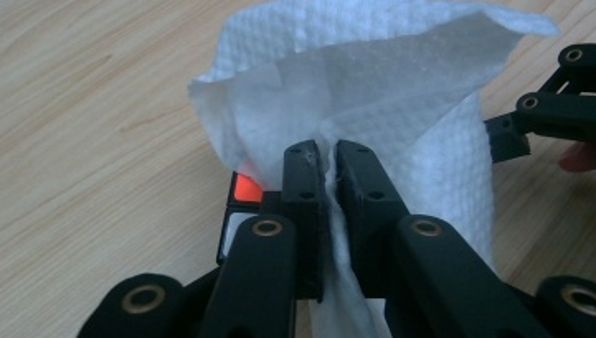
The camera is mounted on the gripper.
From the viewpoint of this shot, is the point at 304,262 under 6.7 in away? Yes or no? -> Yes.
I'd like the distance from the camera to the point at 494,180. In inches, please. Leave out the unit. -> 6.8
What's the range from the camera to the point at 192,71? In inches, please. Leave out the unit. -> 8.4
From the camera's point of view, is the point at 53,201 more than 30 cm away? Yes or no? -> No.
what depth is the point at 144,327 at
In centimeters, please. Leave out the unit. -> 5.1
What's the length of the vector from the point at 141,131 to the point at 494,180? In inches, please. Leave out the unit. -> 7.3
